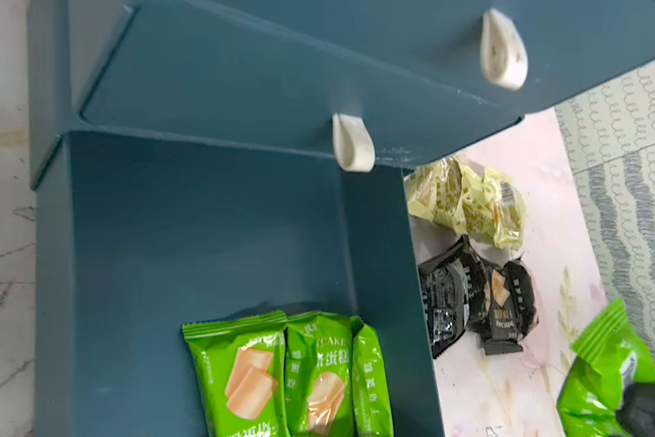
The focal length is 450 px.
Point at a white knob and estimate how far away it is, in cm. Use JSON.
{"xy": [502, 40], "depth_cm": 13.6}
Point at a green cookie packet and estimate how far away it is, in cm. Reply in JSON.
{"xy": [238, 349], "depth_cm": 23.4}
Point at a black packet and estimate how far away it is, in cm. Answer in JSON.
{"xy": [452, 274], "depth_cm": 34.6}
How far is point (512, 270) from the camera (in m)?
0.44
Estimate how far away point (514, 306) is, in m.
0.43
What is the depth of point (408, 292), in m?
0.29
